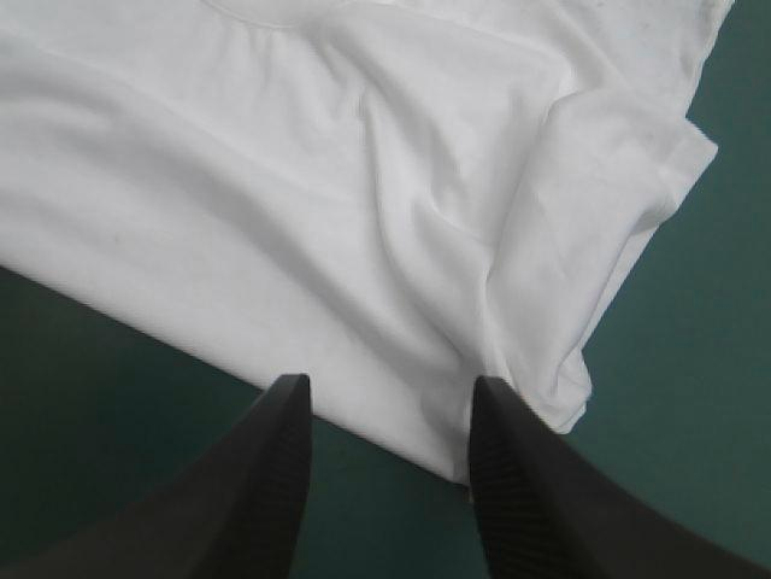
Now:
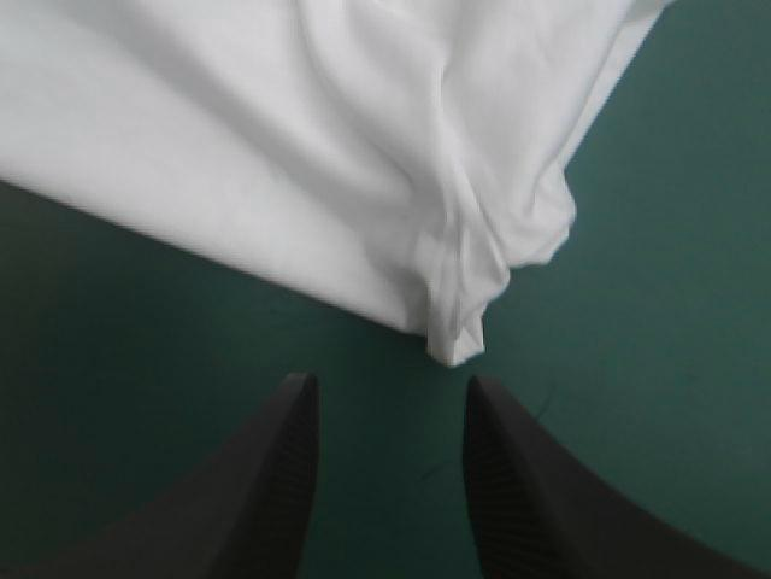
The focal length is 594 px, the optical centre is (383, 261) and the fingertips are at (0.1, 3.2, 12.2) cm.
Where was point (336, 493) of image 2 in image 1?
out of view
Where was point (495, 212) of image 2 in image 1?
[527, 391]
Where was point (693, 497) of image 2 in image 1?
out of view
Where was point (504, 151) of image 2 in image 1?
[533, 342]
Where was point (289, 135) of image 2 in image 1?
[367, 311]
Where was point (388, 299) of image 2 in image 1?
[439, 452]
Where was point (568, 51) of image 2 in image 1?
[581, 268]
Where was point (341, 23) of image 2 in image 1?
[411, 228]
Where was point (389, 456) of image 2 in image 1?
out of view
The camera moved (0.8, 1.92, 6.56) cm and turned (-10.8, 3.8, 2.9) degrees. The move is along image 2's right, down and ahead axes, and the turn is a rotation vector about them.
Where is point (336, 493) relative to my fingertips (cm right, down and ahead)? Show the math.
Match in image 1: out of view, so can't triangulate
Estimated depth ≈ 24.1 cm
Right of the camera = (x − centre x) × depth ÷ focal length = (336 − 383) × 24.1 ÷ 594 = -1.9 cm
Down from the camera = (y − centre y) × depth ÷ focal length = (493 − 261) × 24.1 ÷ 594 = 9.4 cm
Offset = (right, down, depth) − fingertips = (-1.9, 9.4, 24.1) − (0.1, 3.2, 12.2) = (-2.0, 6.2, 11.9) cm
If I closed now, would that point be between the fingertips? no
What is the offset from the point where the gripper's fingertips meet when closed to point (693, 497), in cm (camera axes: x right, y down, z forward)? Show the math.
Match in image 1: out of view, so can't triangulate
Estimated depth ≈ 24.0 cm
Right of the camera ≈ 12.4 cm
Down from the camera ≈ 9.4 cm
Offset = (right, down, depth) − fingertips = (12.4, 9.4, 24.0) − (0.1, 3.2, 12.2) = (12.3, 6.2, 11.8) cm
If I closed now, would that point be between the fingertips? no
